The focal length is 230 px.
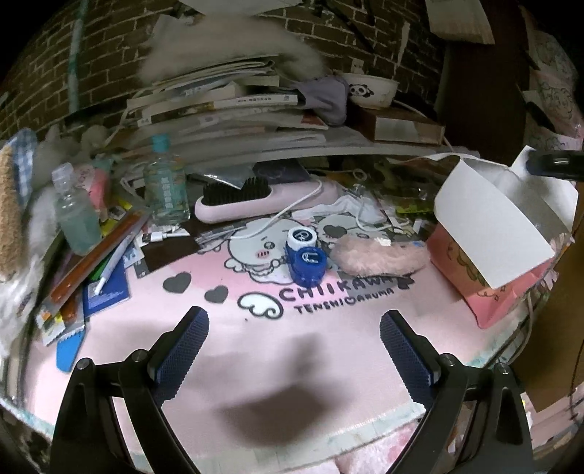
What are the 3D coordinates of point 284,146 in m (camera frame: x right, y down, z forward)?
(-0.010, -0.136, 0.275)

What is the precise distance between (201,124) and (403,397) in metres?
0.365

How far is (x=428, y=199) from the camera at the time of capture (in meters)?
0.322

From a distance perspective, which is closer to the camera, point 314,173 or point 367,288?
point 367,288

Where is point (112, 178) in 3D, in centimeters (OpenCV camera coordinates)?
(-25.2, -9.9, 23.2)

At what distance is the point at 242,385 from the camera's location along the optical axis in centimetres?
13.6

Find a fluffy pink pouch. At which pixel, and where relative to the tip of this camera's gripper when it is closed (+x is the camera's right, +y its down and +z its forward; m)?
(379, 253), offset (0.086, -0.030, 0.078)

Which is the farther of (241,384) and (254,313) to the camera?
(254,313)

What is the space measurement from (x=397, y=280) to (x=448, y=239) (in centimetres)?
9.4

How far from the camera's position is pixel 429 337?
6.87 inches

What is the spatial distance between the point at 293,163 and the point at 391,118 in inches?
7.11

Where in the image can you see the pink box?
(485,288)

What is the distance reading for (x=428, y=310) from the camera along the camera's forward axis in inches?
7.81

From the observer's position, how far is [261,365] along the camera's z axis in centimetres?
14.9

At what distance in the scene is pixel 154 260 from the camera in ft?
0.678

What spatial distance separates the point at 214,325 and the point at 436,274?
25.8cm

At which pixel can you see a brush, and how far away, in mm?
(255, 204), 263 mm

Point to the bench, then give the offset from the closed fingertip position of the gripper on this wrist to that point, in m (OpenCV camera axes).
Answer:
(277, 350), offset (-0.010, 0.043, 0.029)

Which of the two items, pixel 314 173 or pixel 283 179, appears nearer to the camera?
pixel 283 179

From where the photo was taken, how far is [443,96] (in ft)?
1.746

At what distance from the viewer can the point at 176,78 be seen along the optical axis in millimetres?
223
